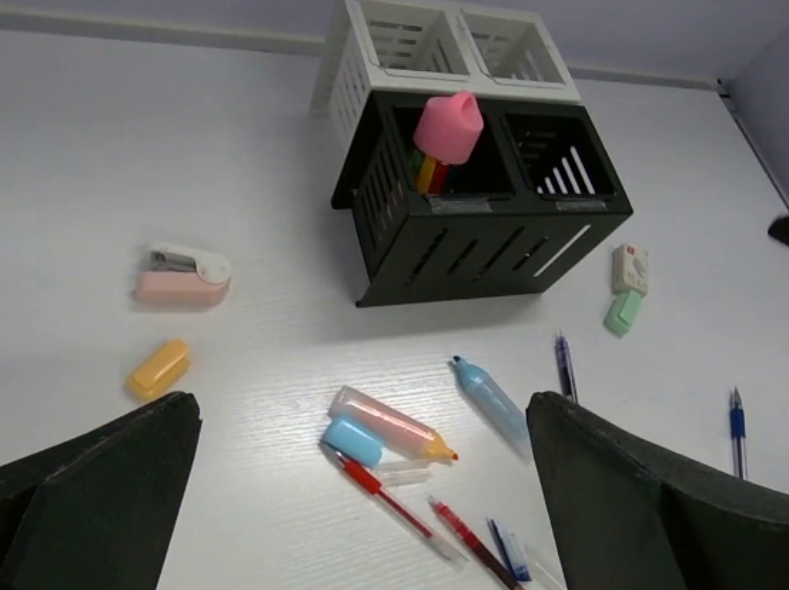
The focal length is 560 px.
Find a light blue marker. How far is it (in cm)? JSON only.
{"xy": [492, 399], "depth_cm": 45.6}
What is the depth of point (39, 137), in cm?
43.8
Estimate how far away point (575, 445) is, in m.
0.12
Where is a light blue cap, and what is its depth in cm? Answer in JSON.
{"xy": [353, 442], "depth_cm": 39.8}
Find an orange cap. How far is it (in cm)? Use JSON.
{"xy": [159, 368], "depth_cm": 37.6}
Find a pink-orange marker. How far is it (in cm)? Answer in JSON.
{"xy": [393, 423], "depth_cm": 41.7}
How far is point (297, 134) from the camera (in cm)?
51.9
